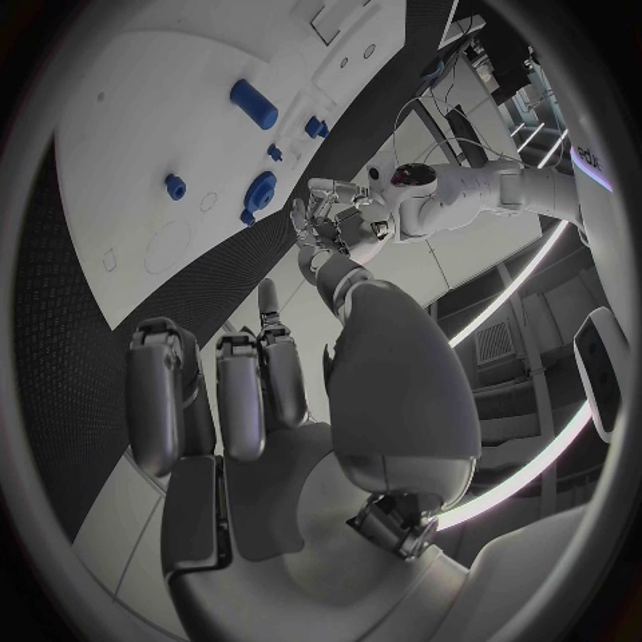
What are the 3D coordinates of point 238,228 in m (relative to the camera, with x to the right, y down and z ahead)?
(-0.144, -0.139, 0.302)

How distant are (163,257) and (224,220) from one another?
104 mm

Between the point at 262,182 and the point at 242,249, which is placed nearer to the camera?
the point at 262,182

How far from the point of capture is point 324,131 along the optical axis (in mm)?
230

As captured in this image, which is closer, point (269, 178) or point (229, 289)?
point (269, 178)

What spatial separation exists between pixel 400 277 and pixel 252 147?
57.91 inches

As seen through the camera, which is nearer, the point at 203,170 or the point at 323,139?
the point at 203,170

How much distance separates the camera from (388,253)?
1.316 metres

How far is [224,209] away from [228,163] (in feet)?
0.230

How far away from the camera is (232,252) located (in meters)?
0.375

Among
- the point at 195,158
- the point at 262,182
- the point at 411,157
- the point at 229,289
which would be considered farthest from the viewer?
the point at 411,157

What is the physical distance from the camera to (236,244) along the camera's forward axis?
0.362m

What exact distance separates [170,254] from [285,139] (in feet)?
0.651

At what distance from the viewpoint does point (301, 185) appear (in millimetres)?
426

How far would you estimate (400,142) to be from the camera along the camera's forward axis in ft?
3.195

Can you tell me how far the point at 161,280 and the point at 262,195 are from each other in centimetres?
18.0

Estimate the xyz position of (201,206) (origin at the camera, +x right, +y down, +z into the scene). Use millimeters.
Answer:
(-136, -108, 172)

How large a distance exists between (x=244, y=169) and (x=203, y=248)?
119mm

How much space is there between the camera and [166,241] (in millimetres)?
156

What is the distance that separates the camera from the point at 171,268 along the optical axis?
198 mm

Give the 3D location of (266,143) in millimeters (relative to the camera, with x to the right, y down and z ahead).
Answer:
(-62, -180, 182)

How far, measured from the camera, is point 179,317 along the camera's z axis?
1.105ft

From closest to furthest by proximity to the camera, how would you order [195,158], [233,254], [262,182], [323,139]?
[195,158] → [262,182] → [323,139] → [233,254]
